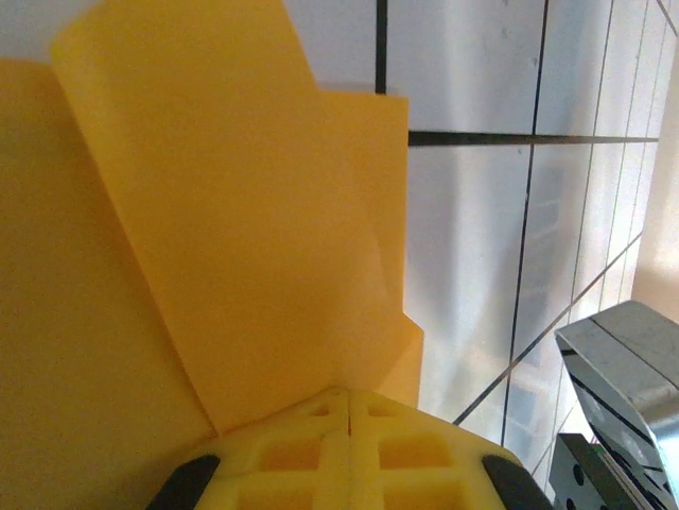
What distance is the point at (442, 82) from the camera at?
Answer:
Looks like 109 millimetres.
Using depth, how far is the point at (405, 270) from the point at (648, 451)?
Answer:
The distance is about 69 millimetres.
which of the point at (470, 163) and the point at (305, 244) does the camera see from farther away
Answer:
The point at (470, 163) is the farther one.
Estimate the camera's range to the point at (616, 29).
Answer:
234 millimetres or so.
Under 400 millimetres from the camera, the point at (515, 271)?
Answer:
Yes.
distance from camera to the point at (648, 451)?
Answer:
96 millimetres from the camera.
